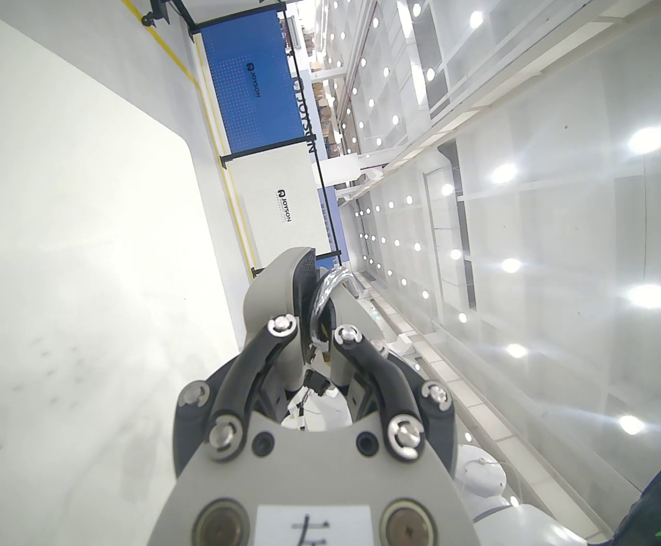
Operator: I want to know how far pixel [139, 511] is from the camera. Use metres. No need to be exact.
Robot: 0.3m
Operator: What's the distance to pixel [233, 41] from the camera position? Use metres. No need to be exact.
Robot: 2.6m
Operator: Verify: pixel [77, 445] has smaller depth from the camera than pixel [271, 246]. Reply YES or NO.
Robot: YES
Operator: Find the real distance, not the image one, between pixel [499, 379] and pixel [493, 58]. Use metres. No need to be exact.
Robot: 9.7m
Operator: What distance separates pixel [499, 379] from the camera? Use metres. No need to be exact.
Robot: 8.4m
